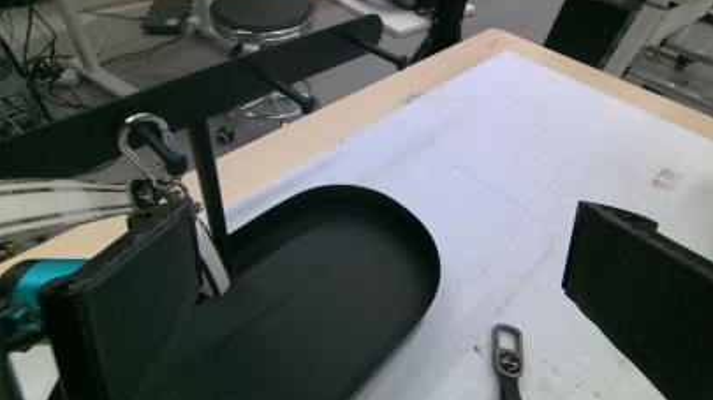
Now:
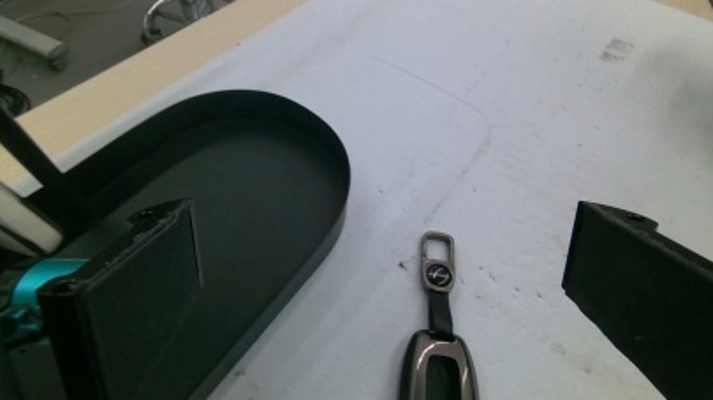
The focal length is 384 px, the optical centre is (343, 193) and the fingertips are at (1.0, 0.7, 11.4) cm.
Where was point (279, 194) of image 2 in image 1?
[376, 274]
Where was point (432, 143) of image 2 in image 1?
[502, 245]
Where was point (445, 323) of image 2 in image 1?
out of view
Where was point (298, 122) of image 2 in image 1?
[394, 215]
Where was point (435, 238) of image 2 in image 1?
[506, 330]
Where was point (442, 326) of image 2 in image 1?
out of view
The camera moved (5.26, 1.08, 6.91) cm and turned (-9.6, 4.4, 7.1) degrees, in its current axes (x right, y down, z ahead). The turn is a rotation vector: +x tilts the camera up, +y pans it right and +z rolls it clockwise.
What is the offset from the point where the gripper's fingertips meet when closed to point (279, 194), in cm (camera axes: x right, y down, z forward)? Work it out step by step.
Same point in image 1: (376, 274)
Lens distortion: small
With the camera's turn undone = (376, 274) rotated by (9.6, -4.4, -7.1) degrees = (352, 206)
Parallax in x = 352 − 279 = 73 px
Pixels from centre = 352 − 343 = 9 px
Depth = (focal length × move right − pixels from centre × move ahead) ÷ parallax = (384 × 5.26 − 9 × 6.91) ÷ 73 = (2019.84 − 62.19) ÷ 73 = 1957.65 ÷ 73 = 26.8 cm
Right of the camera = (x − centre x) × depth ÷ focal length = (279 − 343) × 26.8 ÷ 384 = -4.5 cm
Down from the camera = (y − centre y) × depth ÷ focal length = (194 − 193) × 26.8 ÷ 384 = 0.1 cm
From the fingertips = (right, down, depth) − fingertips = (-4.5, 0.1, 26.8) − (1.0, 0.7, 11.4) = (-5.5, -0.6, 15.4) cm
Would the fingertips close on that exact spot? no
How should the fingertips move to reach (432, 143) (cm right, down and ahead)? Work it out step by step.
Same point in image 1: (502, 245)
Lens distortion: small
With the camera's turn undone = (502, 245) rotated by (9.6, -4.4, -7.1) degrees = (469, 162)
Parallax in x = 469 − 432 = 37 px
Pixels from centre = 469 − 343 = 126 px
Depth = (focal length × move right − pixels from centre × move ahead) ÷ parallax = (384 × 5.26 − 126 × 6.91) ÷ 37 = (2019.84 − 870.66) ÷ 37 = 1149.18 ÷ 37 = 31.1 cm
Right of the camera = (x − centre x) × depth ÷ focal length = (432 − 343) × 31.1 ÷ 384 = 7.2 cm
Down from the camera = (y − centre y) × depth ÷ focal length = (143 − 193) × 31.1 ÷ 384 = -4.0 cm
From the fingertips = (right, down, depth) − fingertips = (7.2, -4.0, 31.1) − (1.0, 0.7, 11.4) = (6.2, -4.7, 19.7) cm
Would the fingertips close on that exact spot? no
